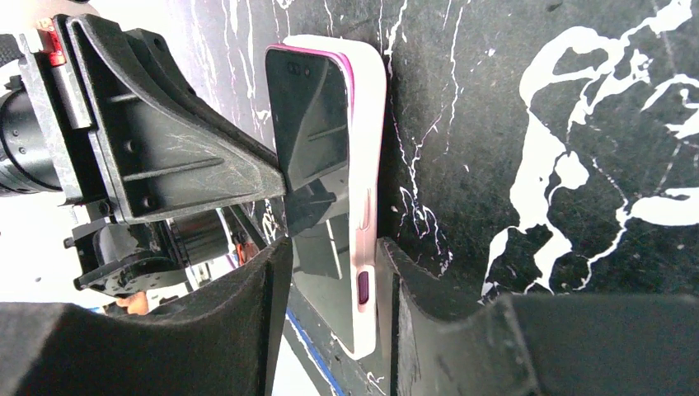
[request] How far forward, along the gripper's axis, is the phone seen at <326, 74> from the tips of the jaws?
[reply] 3.1 centimeters
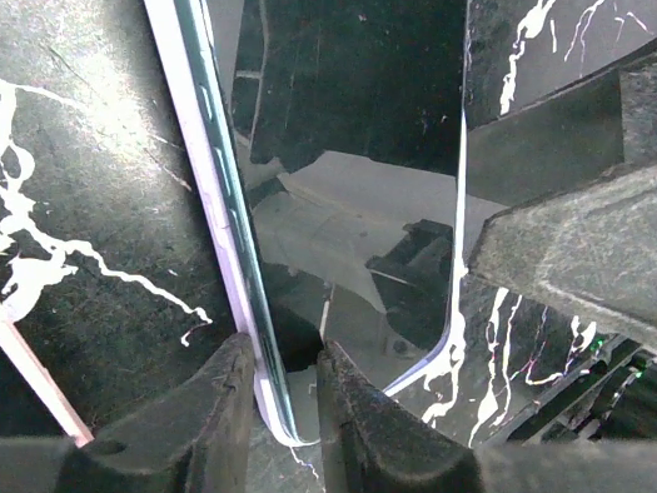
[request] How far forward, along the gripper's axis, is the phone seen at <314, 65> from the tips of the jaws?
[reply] 3.7 centimeters
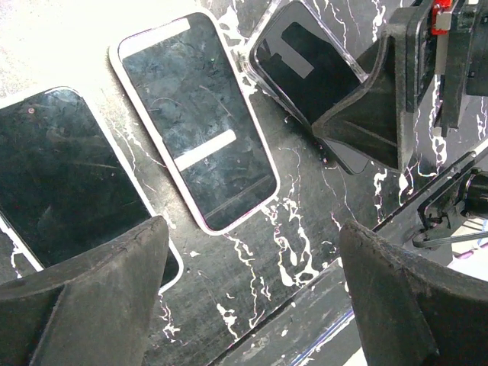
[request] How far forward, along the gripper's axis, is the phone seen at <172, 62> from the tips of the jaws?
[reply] 11.6 centimeters
